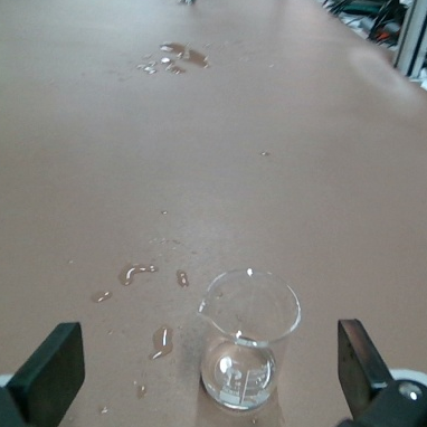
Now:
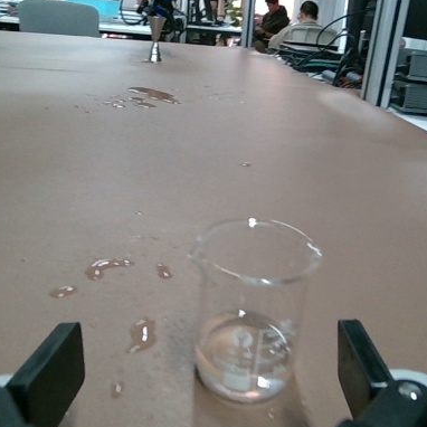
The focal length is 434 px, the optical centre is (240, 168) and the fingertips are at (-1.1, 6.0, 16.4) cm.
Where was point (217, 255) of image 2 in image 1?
[218, 303]
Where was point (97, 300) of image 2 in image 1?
[128, 306]
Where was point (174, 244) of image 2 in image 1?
[193, 249]
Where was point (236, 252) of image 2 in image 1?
[234, 299]
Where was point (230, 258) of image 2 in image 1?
[229, 305]
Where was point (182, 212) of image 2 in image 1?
[202, 213]
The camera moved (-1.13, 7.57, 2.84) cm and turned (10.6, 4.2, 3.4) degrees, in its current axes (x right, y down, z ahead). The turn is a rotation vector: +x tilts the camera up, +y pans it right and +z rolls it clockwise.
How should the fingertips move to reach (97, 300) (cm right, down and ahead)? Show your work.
In image 1: (128, 306)
Lens distortion: small
Without the rotation = (128, 306) rotated by (-10.6, -4.2, -3.4) degrees = (94, 414)
Disparity in y = 414 - 300 = 114 px
Pixels from centre = 414 - 168 = 246 px
Depth = (focal length * move down - pixels from centre * move ahead) / disparity = (434 * 7.57 - 246 * 2.84) / 114 = (3285.38 - 698.64) / 114 = 2586.74 / 114 = 22.7 cm
Right of the camera = (x - centre x) * depth / focal length = (97 - 240) * 22.7 / 434 = -7.5 cm
Down from the camera = (y - centre y) * depth / focal length = (300 - 168) * 22.7 / 434 = 6.9 cm
Offset = (right, down, depth) - fingertips = (-7.5, 6.9, 22.7) - (-1.1, 6.0, 16.4) = (-6.4, 0.9, 6.3) cm
Would closing now pinch that exact spot? no
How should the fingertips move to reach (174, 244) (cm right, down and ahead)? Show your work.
In image 1: (193, 249)
Lens distortion: small
Without the rotation = (193, 249) rotated by (-10.6, -4.2, -3.4) degrees = (165, 341)
Disparity in y = 341 - 244 = 97 px
Pixels from centre = 341 - 168 = 173 px
Depth = (focal length * move down - pixels from centre * move ahead) / disparity = (434 * 7.57 - 173 * 2.84) / 97 = (3285.38 - 491.32) / 97 = 2794.06 / 97 = 28.8 cm
Right of the camera = (x - centre x) * depth / focal length = (174 - 240) * 28.8 / 434 = -4.4 cm
Down from the camera = (y - centre y) * depth / focal length = (244 - 168) * 28.8 / 434 = 5.0 cm
Offset = (right, down, depth) - fingertips = (-4.4, 5.0, 28.8) - (-1.1, 6.0, 16.4) = (-3.3, -1.0, 12.4) cm
Would closing now pinch that exact spot? no
